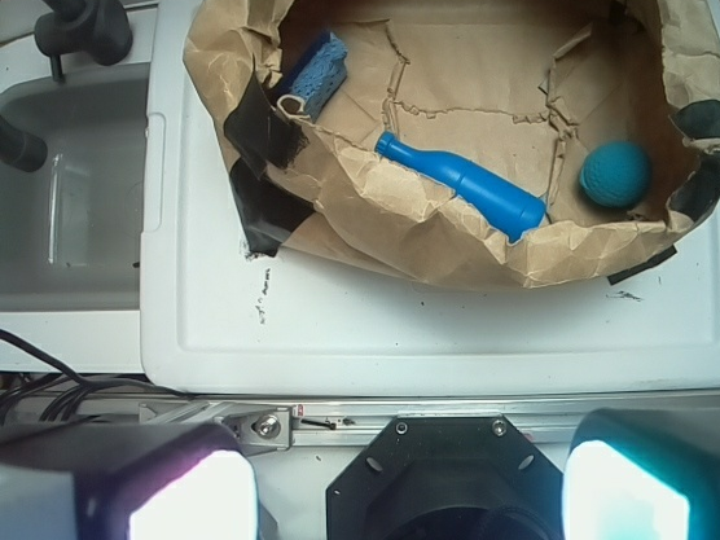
Q: Tell me if the ball at <614, 174> would slide into a 7 centimetres opening without touching the sides.
A: yes
Q: What's the depth of the sponge at <314, 69> in this frame? Use centimeters.
A: Roughly 25.9 centimetres from the viewpoint.
Q: Not the pixel distance, the real one: how far is the sponge at <314, 69> from the ball at <614, 174>? Use centimeters.
A: Looks like 19.4 centimetres.
Q: Say the depth of the ball at <614, 174>. Use centimeters.
A: It's about 25.1 centimetres away.
